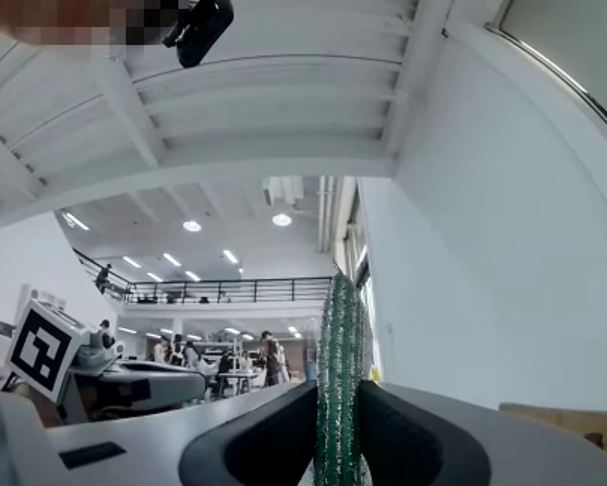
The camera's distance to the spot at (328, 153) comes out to 5.8 ft.
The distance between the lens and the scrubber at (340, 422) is 0.3 ft.
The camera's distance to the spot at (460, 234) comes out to 3.1 ft.
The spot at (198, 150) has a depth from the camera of 6.1 ft.
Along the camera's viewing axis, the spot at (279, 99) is 5.2 ft out.
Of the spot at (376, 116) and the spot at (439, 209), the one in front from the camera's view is the spot at (439, 209).
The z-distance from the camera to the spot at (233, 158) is 5.9 ft.
